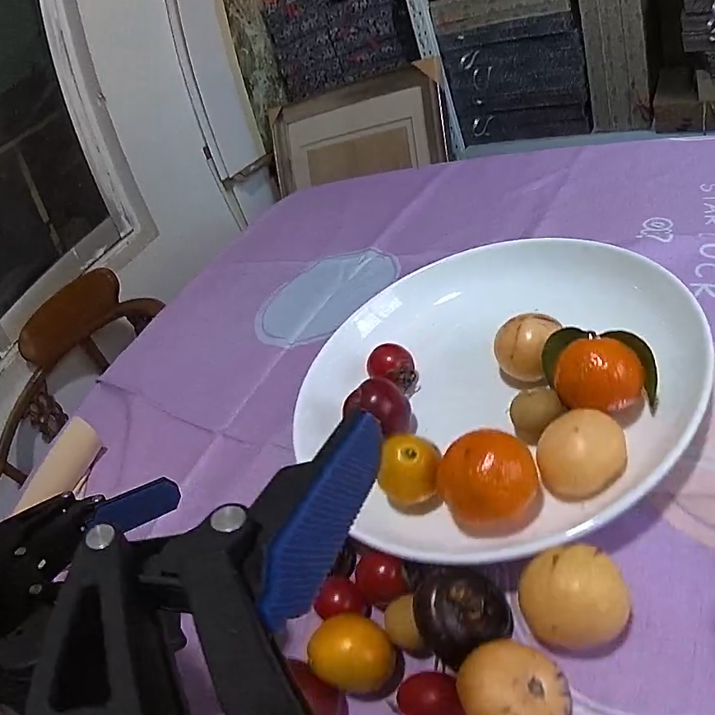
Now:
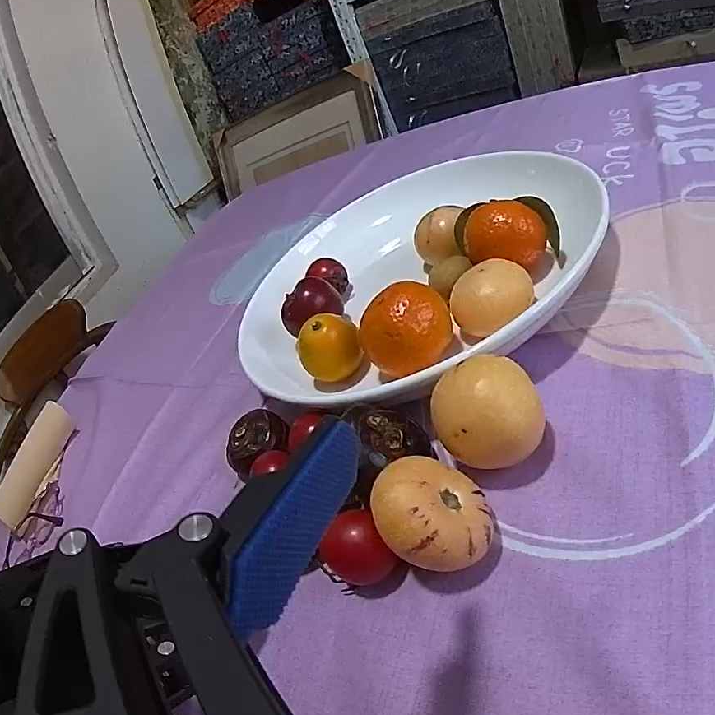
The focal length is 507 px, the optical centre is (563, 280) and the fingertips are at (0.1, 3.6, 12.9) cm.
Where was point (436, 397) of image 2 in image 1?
[528, 590]
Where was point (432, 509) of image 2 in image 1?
[523, 705]
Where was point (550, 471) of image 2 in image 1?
[625, 647]
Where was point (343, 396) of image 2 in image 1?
[423, 548]
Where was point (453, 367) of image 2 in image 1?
[546, 554]
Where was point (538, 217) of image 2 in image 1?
[636, 360]
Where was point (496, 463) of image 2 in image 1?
[579, 646]
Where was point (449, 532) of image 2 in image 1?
out of view
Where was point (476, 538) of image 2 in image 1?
out of view
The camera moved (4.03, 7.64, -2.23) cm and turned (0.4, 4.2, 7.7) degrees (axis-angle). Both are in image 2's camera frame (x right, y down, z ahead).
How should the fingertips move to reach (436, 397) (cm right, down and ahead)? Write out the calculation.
In image 1: (528, 590)
Lens distortion: too large to triangulate
Estimated depth ≈ 19.3 cm
Right of the camera ≈ -5.0 cm
Down from the camera ≈ 4.7 cm
From the fingertips = (right, down, depth) - fingertips = (-5.0, 4.7, 19.3) - (0.1, 3.6, 12.9) = (-5.1, 1.1, 6.4) cm
Is that point where the fingertips would close? no
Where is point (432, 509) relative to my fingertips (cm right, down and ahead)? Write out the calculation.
In image 1: (523, 705)
Lens distortion: too large to triangulate
Estimated depth ≈ 15.2 cm
Right of the camera ≈ -4.3 cm
Down from the camera ≈ 7.6 cm
From the fingertips = (right, down, depth) - fingertips = (-4.3, 7.6, 15.2) - (0.1, 3.6, 12.9) = (-4.4, 4.0, 2.3) cm
Is that point where the fingertips would close? no
